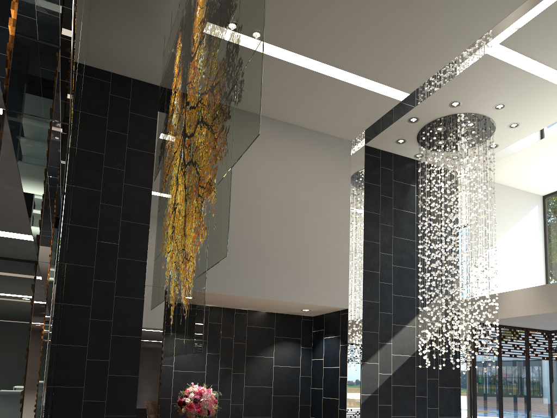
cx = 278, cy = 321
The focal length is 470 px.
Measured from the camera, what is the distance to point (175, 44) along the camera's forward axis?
5264mm

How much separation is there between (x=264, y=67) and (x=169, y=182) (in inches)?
119

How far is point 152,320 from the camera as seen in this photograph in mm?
6851

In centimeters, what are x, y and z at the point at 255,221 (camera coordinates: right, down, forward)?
(-37, -164, 771)

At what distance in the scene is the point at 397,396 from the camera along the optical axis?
28.1ft

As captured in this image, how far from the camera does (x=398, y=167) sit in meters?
9.10

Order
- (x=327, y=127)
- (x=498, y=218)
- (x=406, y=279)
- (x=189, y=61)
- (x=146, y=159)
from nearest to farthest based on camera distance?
(x=189, y=61)
(x=146, y=159)
(x=327, y=127)
(x=406, y=279)
(x=498, y=218)

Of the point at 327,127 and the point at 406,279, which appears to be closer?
the point at 327,127

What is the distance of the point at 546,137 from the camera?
831 centimetres

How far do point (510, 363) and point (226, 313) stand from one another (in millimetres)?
6042

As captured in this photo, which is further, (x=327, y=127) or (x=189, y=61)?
(x=327, y=127)

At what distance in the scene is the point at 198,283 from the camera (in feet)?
11.2

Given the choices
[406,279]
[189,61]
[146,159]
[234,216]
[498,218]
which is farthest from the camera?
[498,218]

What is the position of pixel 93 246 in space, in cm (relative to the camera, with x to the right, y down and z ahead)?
(-260, -106, 661)

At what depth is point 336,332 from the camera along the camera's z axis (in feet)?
28.1

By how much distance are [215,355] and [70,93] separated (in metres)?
6.53

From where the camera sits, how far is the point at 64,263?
4258 mm

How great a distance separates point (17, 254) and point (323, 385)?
7.02 metres

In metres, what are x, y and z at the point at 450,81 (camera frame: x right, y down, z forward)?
(2.52, -3.53, 6.89)

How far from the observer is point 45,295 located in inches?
93.2

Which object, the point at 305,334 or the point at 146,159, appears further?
the point at 305,334

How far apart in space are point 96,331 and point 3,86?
4668mm

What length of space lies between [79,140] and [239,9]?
176 inches
